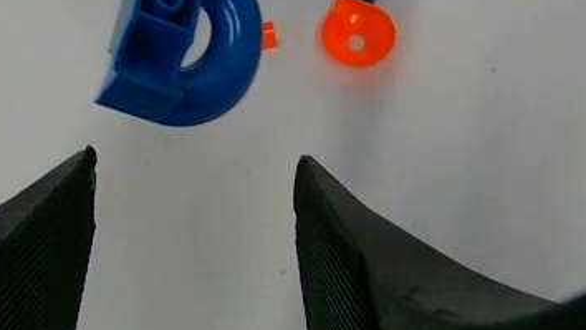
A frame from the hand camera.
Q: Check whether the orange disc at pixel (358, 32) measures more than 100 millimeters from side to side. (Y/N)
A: N
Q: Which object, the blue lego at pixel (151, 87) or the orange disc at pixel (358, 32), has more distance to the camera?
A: the orange disc
